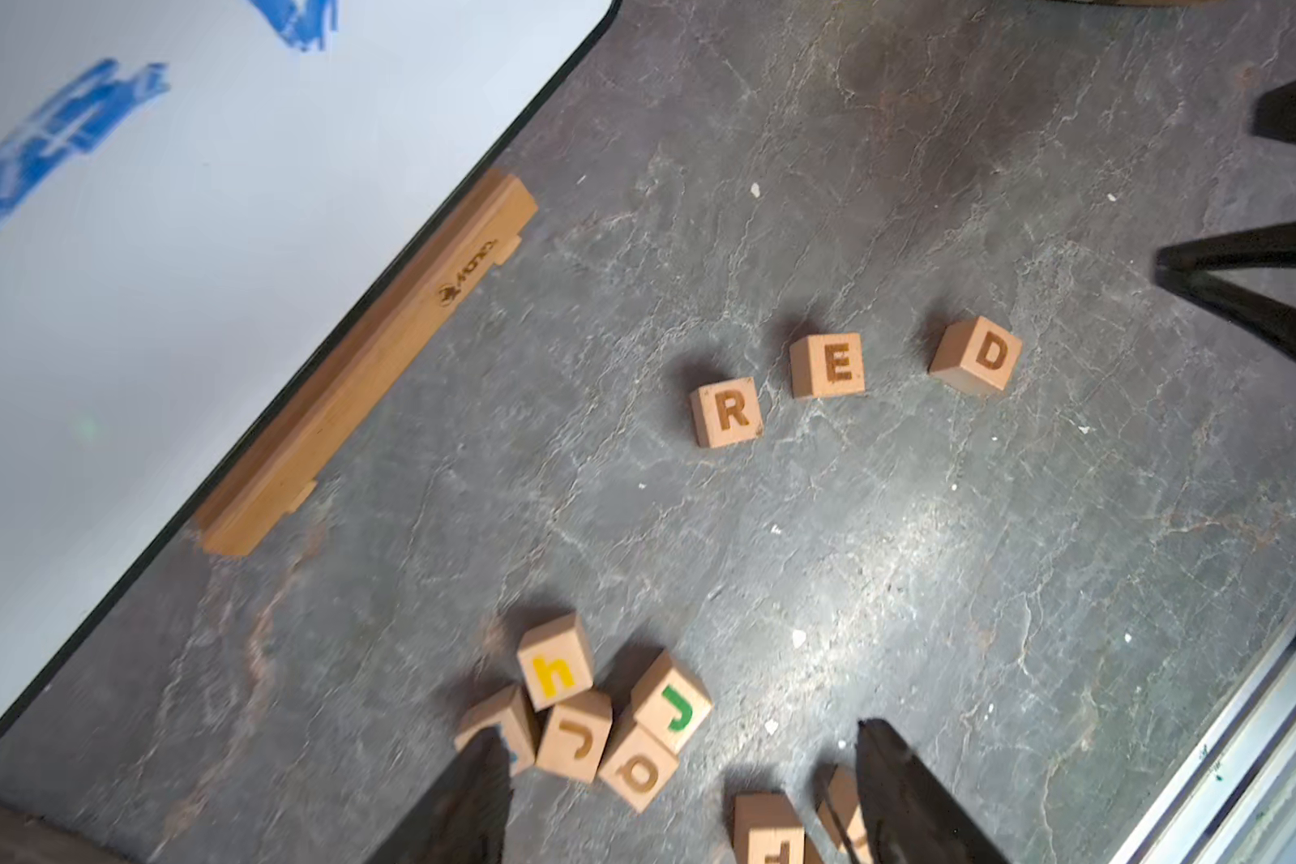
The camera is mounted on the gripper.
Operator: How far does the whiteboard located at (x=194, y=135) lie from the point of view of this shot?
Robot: The depth is 16.2 centimetres.
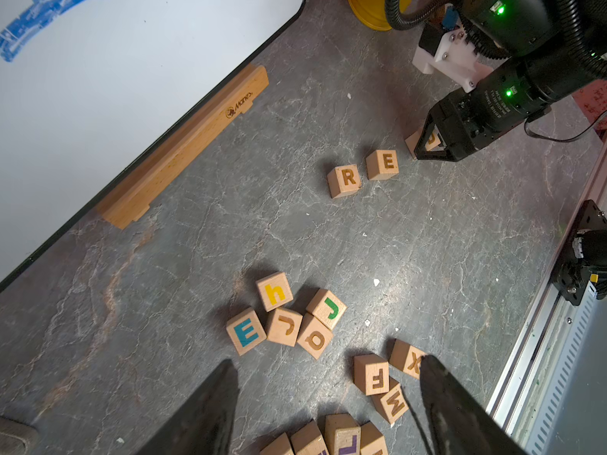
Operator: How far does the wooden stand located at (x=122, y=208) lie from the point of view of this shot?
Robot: The depth is 20.5 centimetres.
